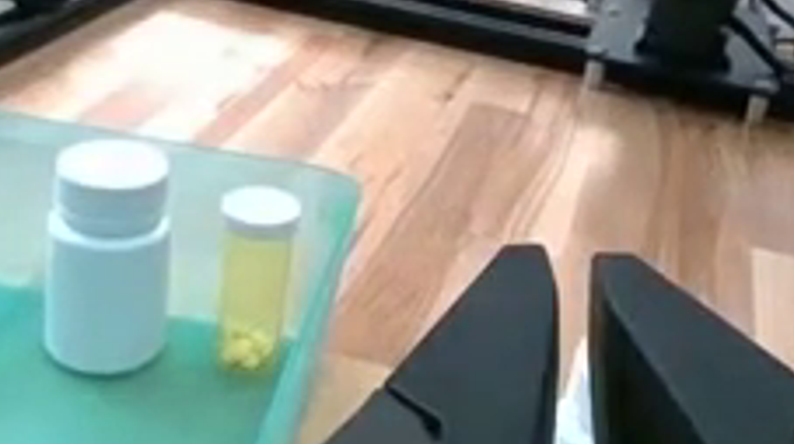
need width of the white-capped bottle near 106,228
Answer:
Just about 3.8 cm.
